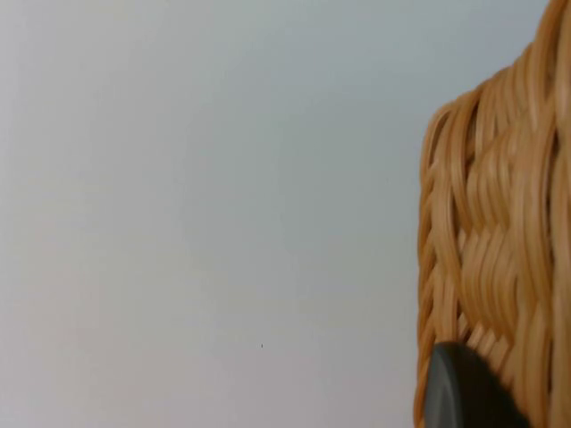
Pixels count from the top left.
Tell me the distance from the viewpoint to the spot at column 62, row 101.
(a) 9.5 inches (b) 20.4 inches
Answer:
a
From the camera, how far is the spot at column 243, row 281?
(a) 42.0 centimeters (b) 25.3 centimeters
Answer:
b
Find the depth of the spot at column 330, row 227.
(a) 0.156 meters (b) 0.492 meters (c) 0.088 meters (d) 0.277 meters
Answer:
d
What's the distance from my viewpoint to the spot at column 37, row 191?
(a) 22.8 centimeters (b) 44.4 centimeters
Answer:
a
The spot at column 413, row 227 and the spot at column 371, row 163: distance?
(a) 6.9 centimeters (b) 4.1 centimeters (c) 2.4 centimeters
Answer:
b
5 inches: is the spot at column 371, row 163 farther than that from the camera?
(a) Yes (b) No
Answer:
a
